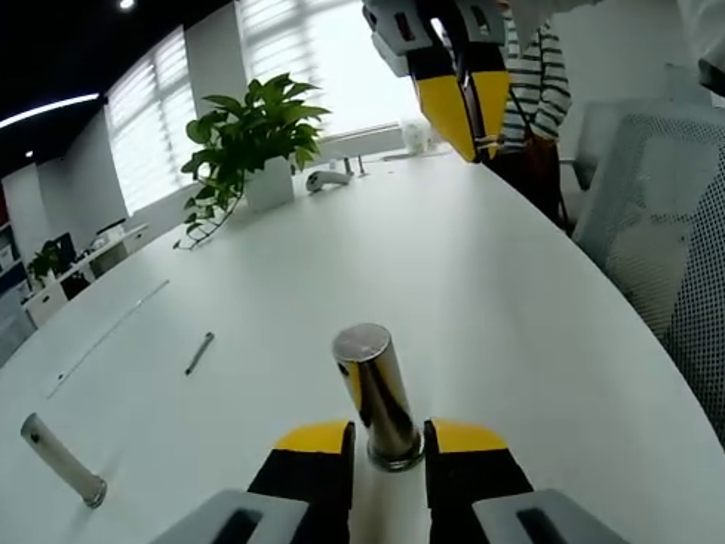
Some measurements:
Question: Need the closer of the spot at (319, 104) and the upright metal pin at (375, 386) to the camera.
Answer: upright metal pin at (375, 386)

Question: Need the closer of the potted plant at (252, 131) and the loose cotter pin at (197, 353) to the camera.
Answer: loose cotter pin

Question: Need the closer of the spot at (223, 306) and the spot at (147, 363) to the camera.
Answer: spot at (147, 363)

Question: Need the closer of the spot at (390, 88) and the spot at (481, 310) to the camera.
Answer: spot at (481, 310)

